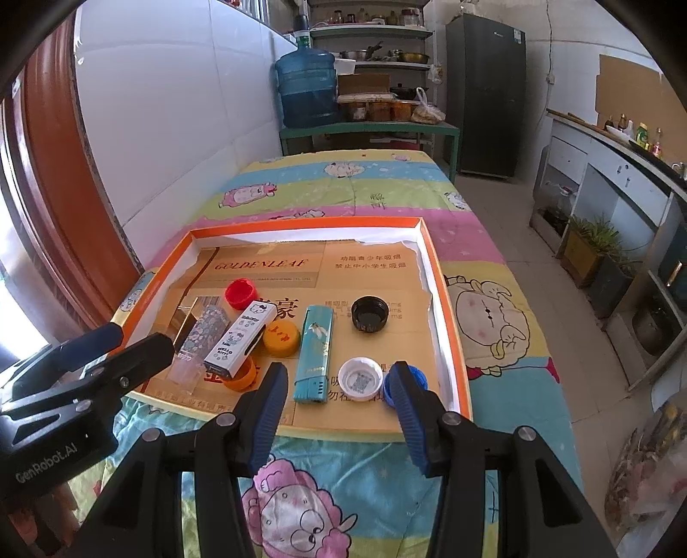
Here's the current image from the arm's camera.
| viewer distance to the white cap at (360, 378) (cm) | 17.8 |
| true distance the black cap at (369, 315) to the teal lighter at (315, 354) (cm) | 5.5 |
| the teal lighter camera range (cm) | 18.8 |
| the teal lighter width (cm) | 2.2 |
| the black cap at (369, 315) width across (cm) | 3.0 |
